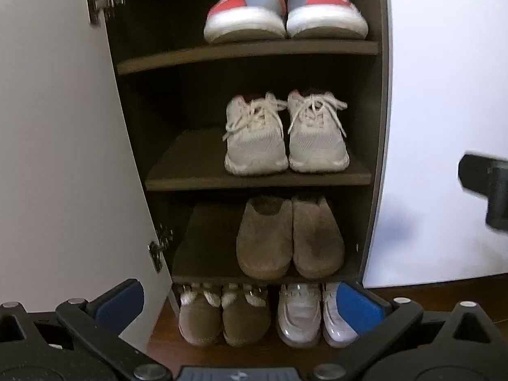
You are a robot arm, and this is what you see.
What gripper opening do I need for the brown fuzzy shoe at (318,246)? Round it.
Around 0.10 m, I'd say.
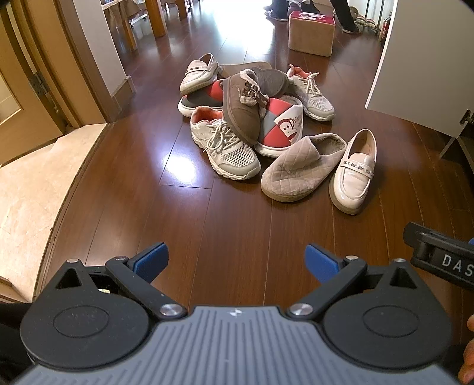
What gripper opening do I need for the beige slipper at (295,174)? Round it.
Around 0.11 m, I'd say.
